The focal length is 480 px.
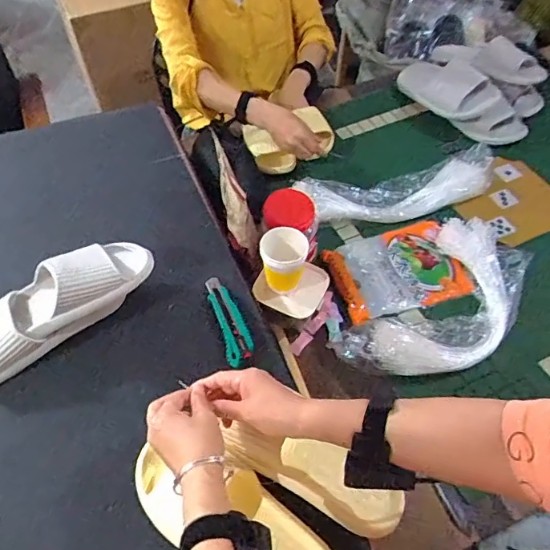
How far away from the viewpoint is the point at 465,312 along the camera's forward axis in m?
0.803

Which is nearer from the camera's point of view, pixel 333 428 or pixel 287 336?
pixel 333 428

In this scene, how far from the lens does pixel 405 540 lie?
0.640 metres

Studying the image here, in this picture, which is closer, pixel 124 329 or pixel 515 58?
pixel 124 329

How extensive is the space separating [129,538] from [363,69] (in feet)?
4.580

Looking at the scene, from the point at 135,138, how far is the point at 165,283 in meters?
0.361

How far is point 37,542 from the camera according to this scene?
548mm

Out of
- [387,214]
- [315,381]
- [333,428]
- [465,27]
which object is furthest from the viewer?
[465,27]

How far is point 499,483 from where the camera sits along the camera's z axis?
39.8 centimetres

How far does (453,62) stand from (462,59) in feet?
0.118

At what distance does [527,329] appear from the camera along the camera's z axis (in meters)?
0.785

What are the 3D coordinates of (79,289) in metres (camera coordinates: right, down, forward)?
(-0.265, 0.020, 0.654)

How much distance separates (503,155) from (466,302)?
43.2 centimetres

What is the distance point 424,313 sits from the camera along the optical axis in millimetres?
818

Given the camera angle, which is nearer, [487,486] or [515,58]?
[487,486]

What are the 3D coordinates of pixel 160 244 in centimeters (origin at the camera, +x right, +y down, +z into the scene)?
(-19.1, -5.2, 80.3)

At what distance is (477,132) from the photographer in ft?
3.544

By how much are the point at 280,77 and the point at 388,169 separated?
384 millimetres

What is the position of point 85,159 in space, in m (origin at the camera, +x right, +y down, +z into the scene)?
(-0.363, -0.222, 0.922)

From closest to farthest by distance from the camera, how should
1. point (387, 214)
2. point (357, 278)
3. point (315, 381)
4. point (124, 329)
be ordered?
point (124, 329)
point (315, 381)
point (357, 278)
point (387, 214)

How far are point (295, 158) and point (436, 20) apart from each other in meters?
0.729

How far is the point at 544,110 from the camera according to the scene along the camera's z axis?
1.106m

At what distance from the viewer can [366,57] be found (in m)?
1.422
